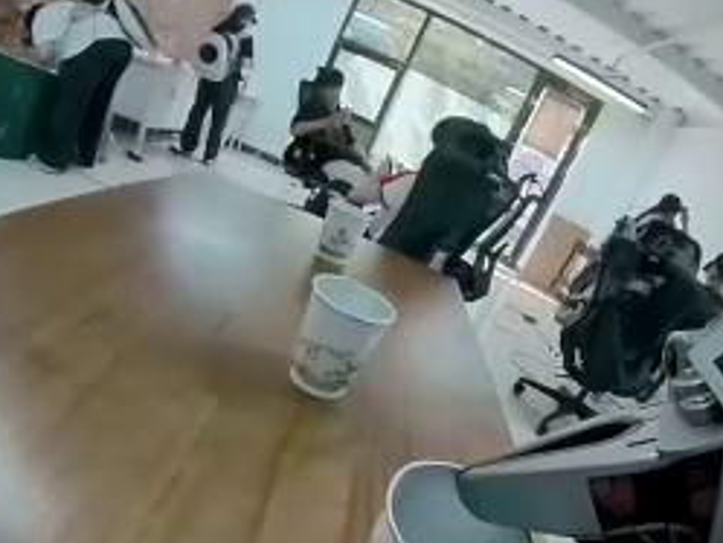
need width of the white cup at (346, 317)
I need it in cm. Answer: about 6.1 cm
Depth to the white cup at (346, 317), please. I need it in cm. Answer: about 33.3 cm
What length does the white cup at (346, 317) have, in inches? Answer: about 4.1 in
